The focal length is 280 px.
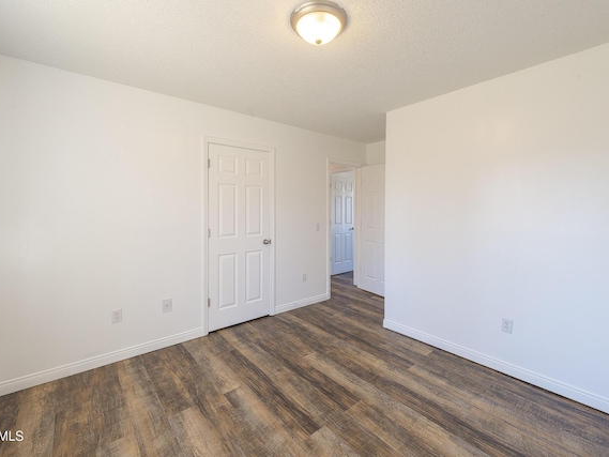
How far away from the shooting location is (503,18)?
61.3 inches

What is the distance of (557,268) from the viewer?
1976 millimetres

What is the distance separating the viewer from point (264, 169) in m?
3.29

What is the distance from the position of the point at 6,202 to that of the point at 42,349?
111 cm

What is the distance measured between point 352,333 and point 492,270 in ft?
4.80

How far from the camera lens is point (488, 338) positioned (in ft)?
7.60

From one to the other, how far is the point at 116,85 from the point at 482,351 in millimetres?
3848

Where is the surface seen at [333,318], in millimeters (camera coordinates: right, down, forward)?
(351, 1087, 3344)

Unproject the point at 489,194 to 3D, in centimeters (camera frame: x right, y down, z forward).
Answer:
(155, -29, 229)

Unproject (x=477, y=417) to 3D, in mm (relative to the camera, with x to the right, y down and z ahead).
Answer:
(1096, 1197, 1732)

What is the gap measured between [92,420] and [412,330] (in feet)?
8.77

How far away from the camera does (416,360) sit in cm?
242

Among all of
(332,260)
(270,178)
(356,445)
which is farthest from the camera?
(332,260)

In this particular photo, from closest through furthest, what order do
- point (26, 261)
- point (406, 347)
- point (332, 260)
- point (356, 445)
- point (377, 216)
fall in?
point (356, 445) → point (26, 261) → point (406, 347) → point (377, 216) → point (332, 260)

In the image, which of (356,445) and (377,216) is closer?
(356,445)

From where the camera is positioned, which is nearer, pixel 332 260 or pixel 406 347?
pixel 406 347

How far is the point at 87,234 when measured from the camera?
2268 mm

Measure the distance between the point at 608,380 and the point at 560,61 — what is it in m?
2.19

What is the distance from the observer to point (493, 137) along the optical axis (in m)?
2.25

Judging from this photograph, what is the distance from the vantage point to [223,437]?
5.25 ft

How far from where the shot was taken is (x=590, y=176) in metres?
1.83

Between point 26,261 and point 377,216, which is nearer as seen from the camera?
point 26,261

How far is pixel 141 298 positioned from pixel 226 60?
2.12 m
